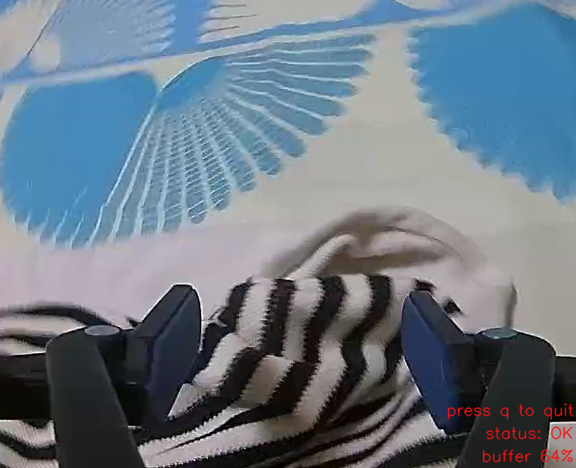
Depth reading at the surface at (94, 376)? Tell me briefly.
0.084 m.
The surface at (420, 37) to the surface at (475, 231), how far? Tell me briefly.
About 0.150 m, straight-line.
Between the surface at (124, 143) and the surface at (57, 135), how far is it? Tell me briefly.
About 0.065 m apart.
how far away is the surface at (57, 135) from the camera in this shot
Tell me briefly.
Its depth is about 0.425 m.
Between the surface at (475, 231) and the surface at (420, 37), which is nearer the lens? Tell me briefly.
The surface at (475, 231), it seems.
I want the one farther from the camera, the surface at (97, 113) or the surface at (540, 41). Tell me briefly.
The surface at (97, 113) is the farther one.
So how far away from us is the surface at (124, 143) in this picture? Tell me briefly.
I'd estimate 0.396 m.
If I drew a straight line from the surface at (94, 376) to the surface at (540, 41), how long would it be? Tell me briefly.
Somewhere around 0.343 m.
